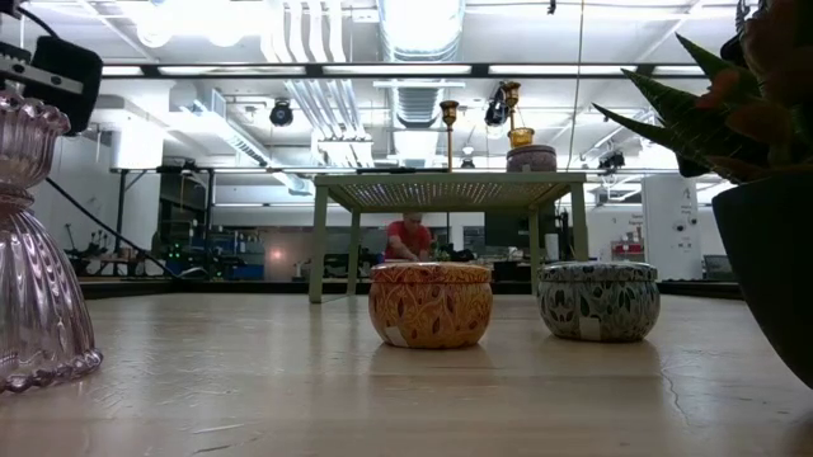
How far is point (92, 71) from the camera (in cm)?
31.1
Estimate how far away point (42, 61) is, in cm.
30.5
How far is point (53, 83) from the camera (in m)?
0.301
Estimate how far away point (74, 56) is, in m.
0.311
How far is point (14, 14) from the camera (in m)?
0.305
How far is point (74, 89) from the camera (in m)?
0.308
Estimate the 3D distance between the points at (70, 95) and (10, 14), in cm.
7.0
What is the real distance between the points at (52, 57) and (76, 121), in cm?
5.3
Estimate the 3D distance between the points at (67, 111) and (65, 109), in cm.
0.2
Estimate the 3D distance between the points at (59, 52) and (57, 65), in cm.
0.9
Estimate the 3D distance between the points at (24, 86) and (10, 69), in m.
0.015
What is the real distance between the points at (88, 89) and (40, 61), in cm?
3.7
